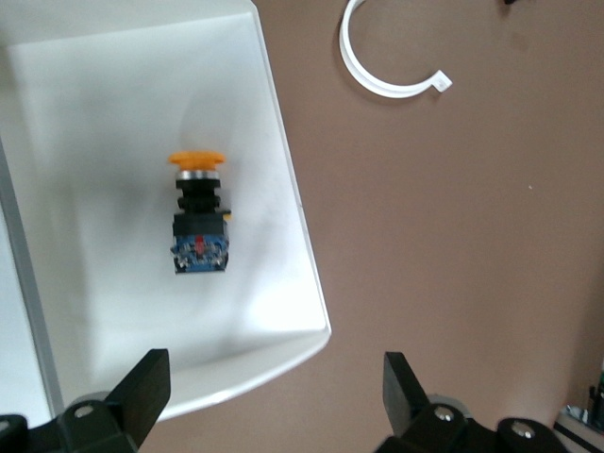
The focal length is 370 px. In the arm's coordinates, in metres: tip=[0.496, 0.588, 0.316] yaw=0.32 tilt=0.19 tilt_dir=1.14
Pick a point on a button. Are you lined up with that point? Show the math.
Button: at (198, 222)
Spot straight below the gripper: (269, 310)
Error right in the image ≈ -0.048 m
Error up in the image ≈ 0.065 m
Image right, in the arm's axes = (cos(yaw), sin(yaw)) = (cos(0.32), sin(0.32)) = (0.949, 0.315)
Image up, in the arm's axes = (-sin(yaw), cos(yaw)) = (-0.315, 0.949)
Move = error right × image right + error up × image up = -0.048 × (0.949, 0.315) + 0.065 × (-0.315, 0.949) = (-0.066, 0.047) m
Goal = tip + move = (0.496, 0.588) + (-0.066, 0.047) = (0.430, 0.635) m
Distance to move = √((-0.066)² + 0.047²) = 0.081 m
Lined up (within 0.02 m)? 0.081 ≥ 0.02, so no
